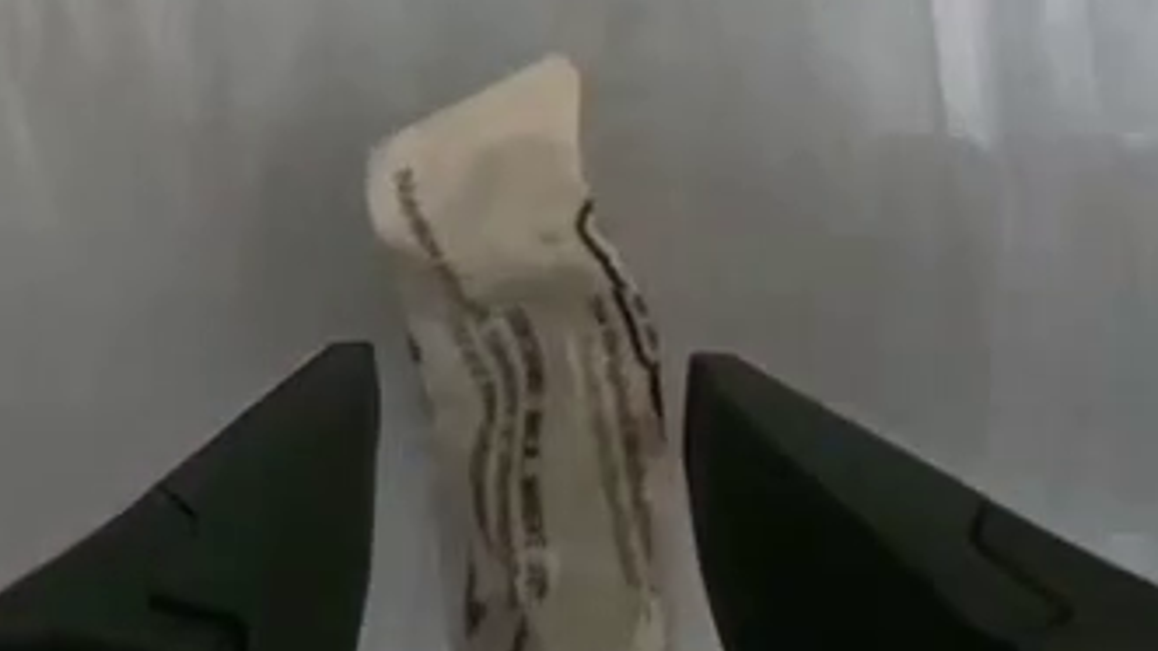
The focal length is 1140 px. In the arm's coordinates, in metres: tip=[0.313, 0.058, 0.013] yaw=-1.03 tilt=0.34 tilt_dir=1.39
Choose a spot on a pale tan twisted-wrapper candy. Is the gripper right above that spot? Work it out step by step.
Pale tan twisted-wrapper candy: at (502, 264)
Where the gripper would land: (549, 393)
Offset right in the image ≈ -0.005 m
Offset up in the image ≈ 0.013 m
Image right, in the arm's axes = (cos(yaw), sin(yaw)) = (cos(-1.03), sin(-1.03)) = (0.515, -0.857)
Image up, in the arm's axes = (-sin(yaw), cos(yaw)) = (0.857, 0.515)
Move = offset right × image right + offset up × image up = -0.005 × (0.515, -0.857) + 0.013 × (0.857, 0.515) = (0.009, 0.011) m
Target = tip + move = (0.313, 0.058) + (0.009, 0.011) = (0.322, 0.069) m
Length of the move = √(0.009² + 0.011²) = 0.014 m
Lined up (within 0.02 m)? 0.014 < 0.02, so yes
